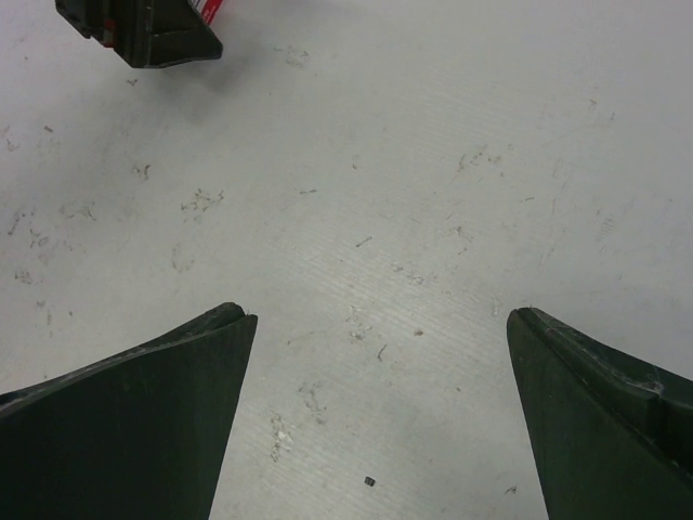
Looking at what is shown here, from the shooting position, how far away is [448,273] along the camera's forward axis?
30.9 centimetres

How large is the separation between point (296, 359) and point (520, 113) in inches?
9.16

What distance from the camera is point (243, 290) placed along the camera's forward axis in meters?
0.352

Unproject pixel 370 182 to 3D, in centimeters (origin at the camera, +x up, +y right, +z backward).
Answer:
(5.7, 1.8, -34.4)

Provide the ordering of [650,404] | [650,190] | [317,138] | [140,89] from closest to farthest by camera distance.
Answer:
[650,404]
[650,190]
[317,138]
[140,89]

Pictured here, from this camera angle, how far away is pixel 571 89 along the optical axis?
0.316 meters

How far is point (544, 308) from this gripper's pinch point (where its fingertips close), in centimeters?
17.7

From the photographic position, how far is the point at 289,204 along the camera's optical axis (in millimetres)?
359

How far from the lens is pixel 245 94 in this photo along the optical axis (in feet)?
1.314

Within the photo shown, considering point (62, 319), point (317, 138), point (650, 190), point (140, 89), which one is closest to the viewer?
point (650, 190)

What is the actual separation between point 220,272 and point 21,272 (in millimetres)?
191

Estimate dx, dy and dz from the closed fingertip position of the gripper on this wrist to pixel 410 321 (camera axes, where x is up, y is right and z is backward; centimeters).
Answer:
(-2.2, 3.3, -15.9)

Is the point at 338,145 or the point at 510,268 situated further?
the point at 338,145

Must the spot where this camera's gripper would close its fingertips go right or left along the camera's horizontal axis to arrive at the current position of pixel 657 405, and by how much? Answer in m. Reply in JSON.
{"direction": "right", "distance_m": 0.038}

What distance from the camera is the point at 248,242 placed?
36.2cm

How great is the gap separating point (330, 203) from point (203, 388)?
0.246 meters

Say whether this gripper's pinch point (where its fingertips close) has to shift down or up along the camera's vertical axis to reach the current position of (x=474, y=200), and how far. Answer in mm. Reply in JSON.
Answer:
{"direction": "up", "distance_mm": 58}

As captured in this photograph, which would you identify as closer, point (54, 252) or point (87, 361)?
point (87, 361)

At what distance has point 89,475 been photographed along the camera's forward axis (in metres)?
0.073

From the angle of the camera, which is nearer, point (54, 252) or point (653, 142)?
point (653, 142)

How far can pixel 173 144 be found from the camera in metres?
0.409

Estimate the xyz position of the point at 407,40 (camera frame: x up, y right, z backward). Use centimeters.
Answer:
(17.3, 4.9, -36.7)

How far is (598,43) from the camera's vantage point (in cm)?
31.8

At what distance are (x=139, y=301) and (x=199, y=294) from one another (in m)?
0.053

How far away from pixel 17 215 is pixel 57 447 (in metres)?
0.456

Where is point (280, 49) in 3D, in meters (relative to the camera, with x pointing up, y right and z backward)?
(0.179, -0.055, -0.403)

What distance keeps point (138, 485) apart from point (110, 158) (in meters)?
0.399
